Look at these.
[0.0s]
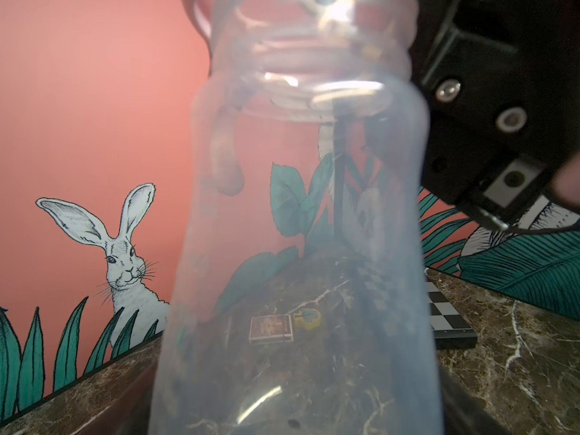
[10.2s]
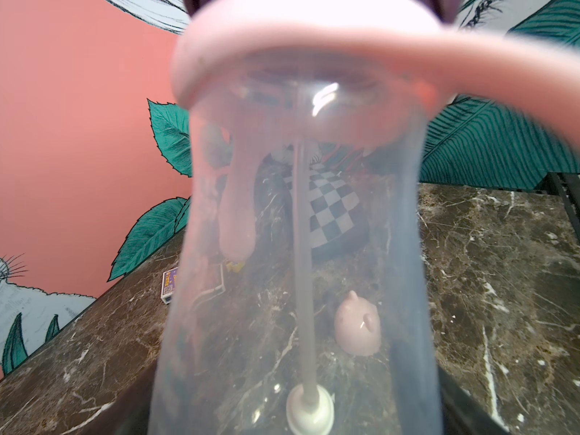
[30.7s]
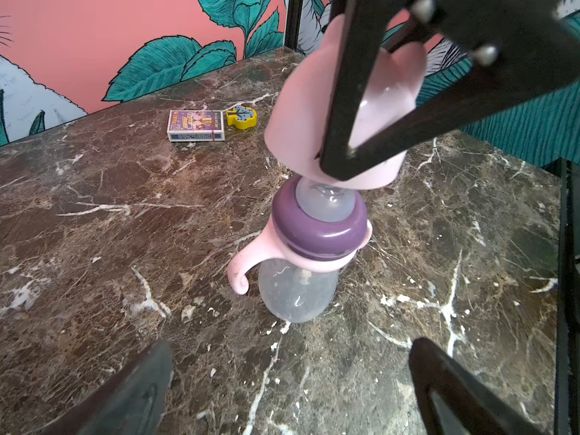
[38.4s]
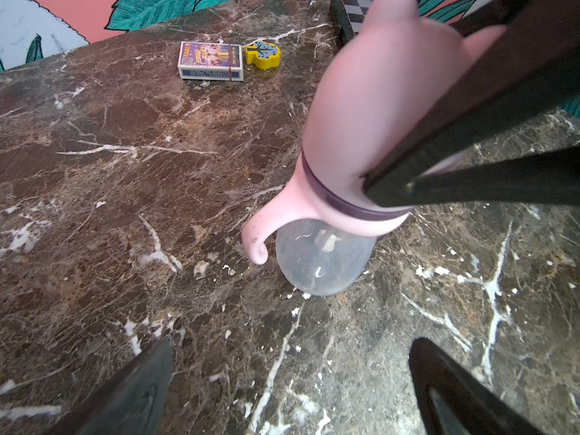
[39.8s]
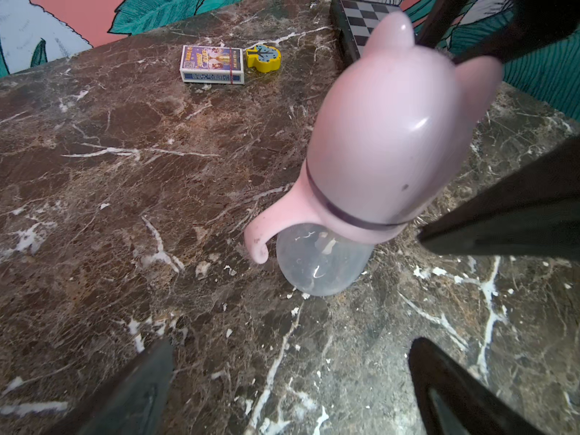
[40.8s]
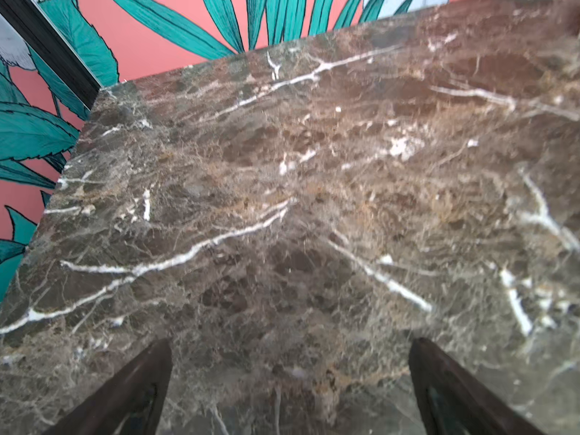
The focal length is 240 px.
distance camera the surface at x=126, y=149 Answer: Somewhere near 30.7 centimeters.
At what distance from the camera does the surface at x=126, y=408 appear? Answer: It's 7.0 centimeters away.
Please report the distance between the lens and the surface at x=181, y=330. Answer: Its depth is about 18.9 centimeters.
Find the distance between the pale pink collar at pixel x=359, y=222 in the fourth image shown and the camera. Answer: Depth: 11.1 centimeters.
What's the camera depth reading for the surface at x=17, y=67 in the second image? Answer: Depth: 35.9 centimeters.
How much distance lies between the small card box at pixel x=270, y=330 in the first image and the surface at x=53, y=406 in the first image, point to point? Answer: They're about 51.5 centimeters apart.
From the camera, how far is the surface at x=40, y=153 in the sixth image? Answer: It's about 33.3 centimeters away.
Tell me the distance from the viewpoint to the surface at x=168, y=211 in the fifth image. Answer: 25.2 centimeters.
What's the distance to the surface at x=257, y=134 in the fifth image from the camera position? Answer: 31.9 centimeters, roughly.
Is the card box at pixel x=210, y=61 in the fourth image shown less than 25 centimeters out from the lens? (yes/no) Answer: No
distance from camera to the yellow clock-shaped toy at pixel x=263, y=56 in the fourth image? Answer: The yellow clock-shaped toy at pixel x=263, y=56 in the fourth image sits about 37.0 centimeters away.
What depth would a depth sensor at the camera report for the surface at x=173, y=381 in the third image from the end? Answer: Looks like 18.4 centimeters.
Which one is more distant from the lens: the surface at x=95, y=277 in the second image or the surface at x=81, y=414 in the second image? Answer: The surface at x=95, y=277 in the second image, I'd say.
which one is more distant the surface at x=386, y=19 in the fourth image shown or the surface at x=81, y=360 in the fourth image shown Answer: My answer is the surface at x=81, y=360 in the fourth image shown.
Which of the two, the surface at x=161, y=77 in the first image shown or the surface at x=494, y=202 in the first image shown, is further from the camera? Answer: The surface at x=161, y=77 in the first image shown, it's more distant.
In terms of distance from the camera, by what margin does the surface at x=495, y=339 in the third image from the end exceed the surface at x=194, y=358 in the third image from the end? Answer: The surface at x=495, y=339 in the third image from the end is farther by 3.9 centimeters.
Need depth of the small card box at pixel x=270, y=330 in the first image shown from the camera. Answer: The depth is 8.5 centimeters.
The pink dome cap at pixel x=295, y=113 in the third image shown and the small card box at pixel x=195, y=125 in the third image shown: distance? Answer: About 34.3 centimeters apart.
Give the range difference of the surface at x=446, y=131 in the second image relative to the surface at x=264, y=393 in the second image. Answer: Roughly 44.5 centimeters.
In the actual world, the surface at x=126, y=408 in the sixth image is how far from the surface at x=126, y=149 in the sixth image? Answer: My estimate is 31.7 centimeters.
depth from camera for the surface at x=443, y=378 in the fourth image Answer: Somewhere near 7.8 centimeters.
